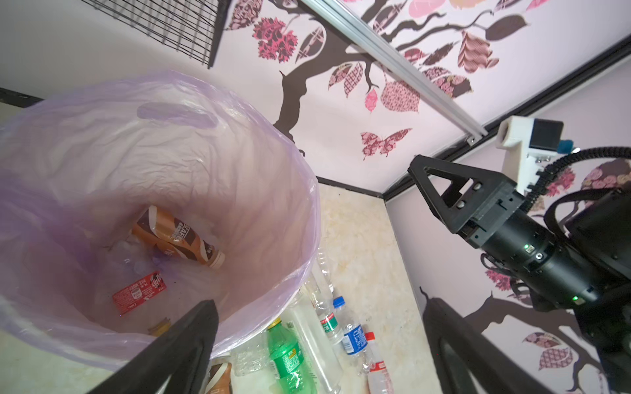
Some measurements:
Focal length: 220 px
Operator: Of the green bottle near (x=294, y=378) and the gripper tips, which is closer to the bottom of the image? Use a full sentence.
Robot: The green bottle near (x=294, y=378) is closer to the bottom edge than the gripper tips.
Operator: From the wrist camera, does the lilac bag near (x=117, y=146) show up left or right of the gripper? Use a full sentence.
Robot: To line up with the lilac bag near (x=117, y=146), the gripper must shift left.
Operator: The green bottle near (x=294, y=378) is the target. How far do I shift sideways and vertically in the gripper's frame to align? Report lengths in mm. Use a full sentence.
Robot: The alignment correction needed for the green bottle near (x=294, y=378) in gripper coordinates is 42 millimetres to the left and 385 millimetres down.
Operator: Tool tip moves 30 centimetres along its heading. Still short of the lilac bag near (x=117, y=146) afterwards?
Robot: no
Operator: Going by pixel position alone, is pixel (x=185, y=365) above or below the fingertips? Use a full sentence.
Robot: Pixel (x=185, y=365) appears below the fingertips in the picture.
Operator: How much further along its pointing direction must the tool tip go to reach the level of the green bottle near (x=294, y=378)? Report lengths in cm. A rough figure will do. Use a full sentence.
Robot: Depth-wise, along the approach, the green bottle near (x=294, y=378) lies in front of the fingers by 15 centimetres.
